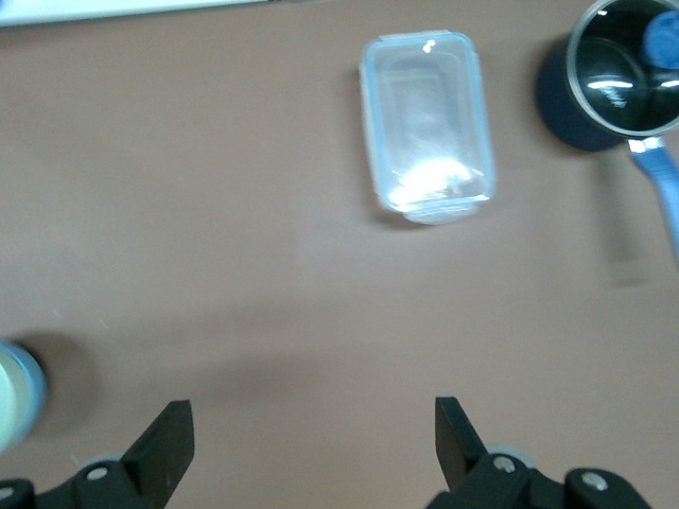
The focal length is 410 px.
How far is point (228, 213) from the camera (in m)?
0.52
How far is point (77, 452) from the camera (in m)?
0.52
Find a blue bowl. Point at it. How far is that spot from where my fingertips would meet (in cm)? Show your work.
Where the fingertips would meet: at (315, 405), depth ≈ 16.4 cm
Blue bowl: at (40, 384), depth ≈ 50.1 cm
Ahead = object depth - fingertip depth = 50.1 - 16.4 = 33.7 cm
Right of the fingertips ≈ -36.1 cm
Down from the fingertips ≈ 9.8 cm
Total distance = √(ahead² + right² + down²) = √(33.7² + (-36.1)² + 9.8²) = 50.3 cm
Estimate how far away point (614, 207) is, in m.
0.54
